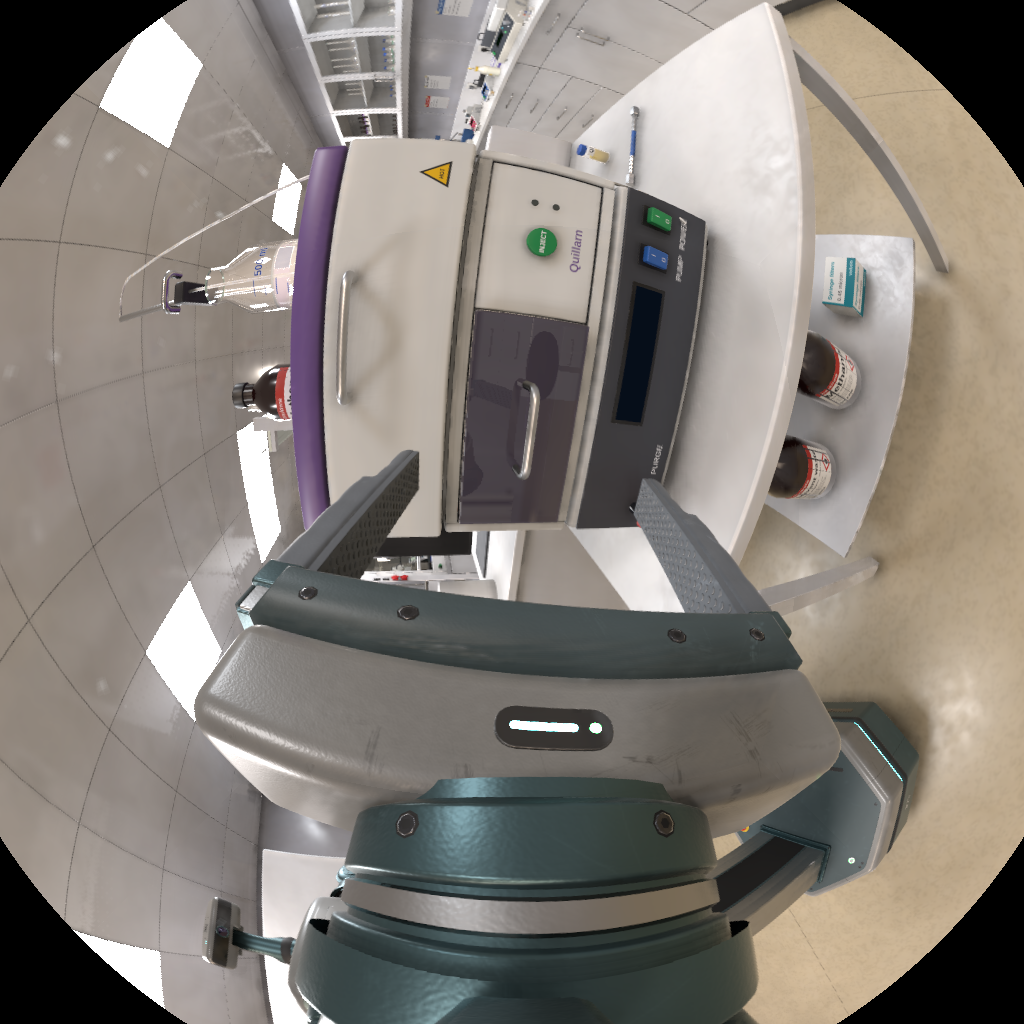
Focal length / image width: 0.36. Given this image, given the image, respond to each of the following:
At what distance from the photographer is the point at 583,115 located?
1.364 metres

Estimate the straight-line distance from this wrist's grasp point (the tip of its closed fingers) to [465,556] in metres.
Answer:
3.501

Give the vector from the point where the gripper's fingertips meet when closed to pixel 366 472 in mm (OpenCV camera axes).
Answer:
(-141, -19, 102)

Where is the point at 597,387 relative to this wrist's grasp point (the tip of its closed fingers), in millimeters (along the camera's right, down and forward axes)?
(74, -106, 131)

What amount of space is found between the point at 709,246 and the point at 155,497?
7.438 feet

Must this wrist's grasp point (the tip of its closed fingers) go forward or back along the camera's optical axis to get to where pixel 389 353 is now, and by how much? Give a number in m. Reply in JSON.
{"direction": "forward", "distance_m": 0.061}

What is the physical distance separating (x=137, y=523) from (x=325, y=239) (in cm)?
186.5

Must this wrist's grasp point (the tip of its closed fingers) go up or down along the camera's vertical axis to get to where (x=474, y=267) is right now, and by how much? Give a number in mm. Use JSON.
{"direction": "up", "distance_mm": 190}

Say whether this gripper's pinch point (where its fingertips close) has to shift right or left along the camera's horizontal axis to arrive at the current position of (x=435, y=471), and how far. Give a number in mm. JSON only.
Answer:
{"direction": "left", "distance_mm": 80}

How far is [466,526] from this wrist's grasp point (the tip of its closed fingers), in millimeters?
178

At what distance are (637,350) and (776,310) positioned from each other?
5.83 inches

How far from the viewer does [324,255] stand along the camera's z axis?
223 millimetres

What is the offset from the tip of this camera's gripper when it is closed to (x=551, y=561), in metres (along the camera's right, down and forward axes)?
(0.120, 0.180, 0.986)

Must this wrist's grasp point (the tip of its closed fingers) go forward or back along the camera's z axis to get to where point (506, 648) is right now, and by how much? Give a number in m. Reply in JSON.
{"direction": "back", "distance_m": 0.141}

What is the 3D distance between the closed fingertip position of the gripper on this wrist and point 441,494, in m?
0.153

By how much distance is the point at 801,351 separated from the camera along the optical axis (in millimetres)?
236

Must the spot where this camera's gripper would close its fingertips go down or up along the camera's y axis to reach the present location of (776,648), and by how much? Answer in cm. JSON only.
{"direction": "down", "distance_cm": 5.0}

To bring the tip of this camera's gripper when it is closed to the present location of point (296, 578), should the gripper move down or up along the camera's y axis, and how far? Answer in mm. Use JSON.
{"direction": "down", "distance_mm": 32}

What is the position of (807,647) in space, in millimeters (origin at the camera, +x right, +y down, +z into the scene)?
(917, 420, 818)

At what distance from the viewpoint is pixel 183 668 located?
4.327ft
